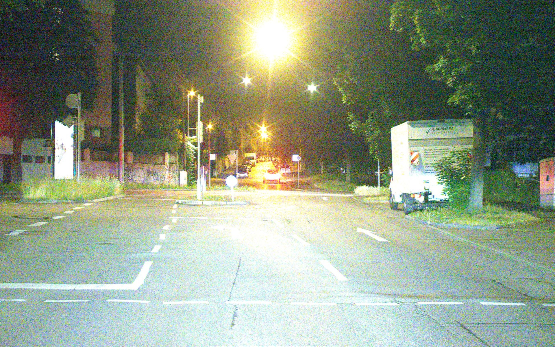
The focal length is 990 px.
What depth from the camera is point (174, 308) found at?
10.8 meters

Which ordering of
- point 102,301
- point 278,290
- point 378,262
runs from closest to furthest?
point 102,301
point 278,290
point 378,262

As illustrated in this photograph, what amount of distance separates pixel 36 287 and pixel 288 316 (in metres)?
3.74

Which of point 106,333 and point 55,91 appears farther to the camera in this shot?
point 55,91

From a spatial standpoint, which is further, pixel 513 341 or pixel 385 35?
pixel 385 35

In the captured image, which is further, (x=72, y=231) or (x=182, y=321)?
(x=72, y=231)

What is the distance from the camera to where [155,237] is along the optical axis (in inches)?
815

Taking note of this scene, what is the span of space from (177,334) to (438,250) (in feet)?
34.5

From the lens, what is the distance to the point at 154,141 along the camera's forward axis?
7157 centimetres

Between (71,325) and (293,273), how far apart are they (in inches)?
215

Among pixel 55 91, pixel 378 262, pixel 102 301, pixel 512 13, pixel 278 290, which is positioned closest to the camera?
pixel 102 301

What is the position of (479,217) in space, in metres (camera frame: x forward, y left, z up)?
(27.20, -5.58, -1.28)

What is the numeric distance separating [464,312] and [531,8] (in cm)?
1638

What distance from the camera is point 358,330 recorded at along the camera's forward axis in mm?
9453

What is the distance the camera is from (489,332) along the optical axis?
9.35 meters

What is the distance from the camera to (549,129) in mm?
53713

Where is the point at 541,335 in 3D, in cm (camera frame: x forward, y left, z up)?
(937, -251, -155)

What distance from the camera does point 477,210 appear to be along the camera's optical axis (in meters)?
28.7

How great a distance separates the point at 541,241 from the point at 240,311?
12144 millimetres

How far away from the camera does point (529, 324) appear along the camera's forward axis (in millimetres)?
9974

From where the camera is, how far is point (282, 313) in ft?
34.4

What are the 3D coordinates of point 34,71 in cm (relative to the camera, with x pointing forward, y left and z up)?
(4790, 1168, 473)

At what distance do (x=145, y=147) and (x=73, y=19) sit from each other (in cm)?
2087
